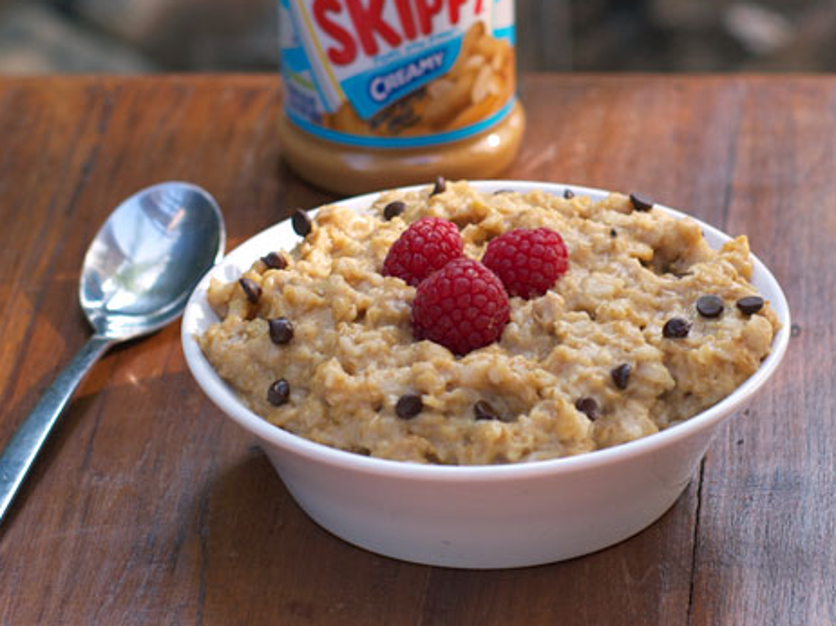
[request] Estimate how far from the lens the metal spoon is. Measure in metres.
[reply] 0.723 metres
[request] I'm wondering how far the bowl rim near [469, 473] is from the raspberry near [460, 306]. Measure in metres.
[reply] 0.056 metres
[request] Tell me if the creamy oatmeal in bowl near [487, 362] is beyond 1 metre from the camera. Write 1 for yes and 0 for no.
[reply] 0
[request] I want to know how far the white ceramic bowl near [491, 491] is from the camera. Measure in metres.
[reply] 0.580 metres
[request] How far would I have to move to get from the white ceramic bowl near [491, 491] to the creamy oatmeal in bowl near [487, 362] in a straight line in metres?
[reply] 0.037 metres
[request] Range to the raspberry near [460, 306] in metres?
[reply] 0.610 metres
